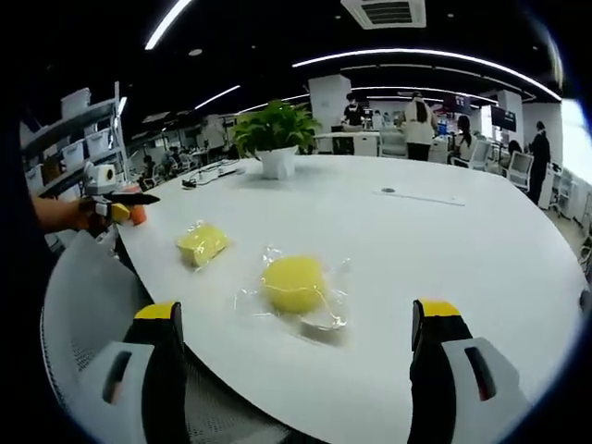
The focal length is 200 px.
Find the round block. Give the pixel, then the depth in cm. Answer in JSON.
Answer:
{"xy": [293, 282], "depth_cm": 22.8}

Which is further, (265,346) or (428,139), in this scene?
(428,139)

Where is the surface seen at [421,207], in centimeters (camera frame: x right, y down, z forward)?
(31.9, -2.8, 43.0)

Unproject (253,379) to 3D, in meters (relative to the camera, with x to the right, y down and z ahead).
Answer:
(-0.045, 0.167, 0.147)

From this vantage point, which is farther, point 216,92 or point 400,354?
point 216,92

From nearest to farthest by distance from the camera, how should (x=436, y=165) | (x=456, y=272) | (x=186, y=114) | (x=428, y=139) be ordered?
(x=456, y=272) < (x=436, y=165) < (x=428, y=139) < (x=186, y=114)

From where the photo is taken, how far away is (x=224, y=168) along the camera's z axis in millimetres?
1300

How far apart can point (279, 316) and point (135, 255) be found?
450 mm

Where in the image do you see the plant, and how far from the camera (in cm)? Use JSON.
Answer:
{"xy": [272, 139], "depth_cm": 70.6}

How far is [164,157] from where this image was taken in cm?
492.8

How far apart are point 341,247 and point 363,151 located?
2.96m

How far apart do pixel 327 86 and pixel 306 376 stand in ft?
19.50

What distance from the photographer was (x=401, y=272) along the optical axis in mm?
258

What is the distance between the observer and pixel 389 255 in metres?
0.30

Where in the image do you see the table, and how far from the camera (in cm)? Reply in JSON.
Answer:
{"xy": [444, 240], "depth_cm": 29.7}

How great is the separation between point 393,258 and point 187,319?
0.33 m

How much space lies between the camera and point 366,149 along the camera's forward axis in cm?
285.0

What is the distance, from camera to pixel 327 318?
21.3 cm

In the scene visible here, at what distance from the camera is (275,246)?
37.0cm

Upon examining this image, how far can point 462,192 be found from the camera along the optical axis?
0.47m

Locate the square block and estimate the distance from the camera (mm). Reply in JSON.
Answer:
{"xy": [202, 244], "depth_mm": 334}
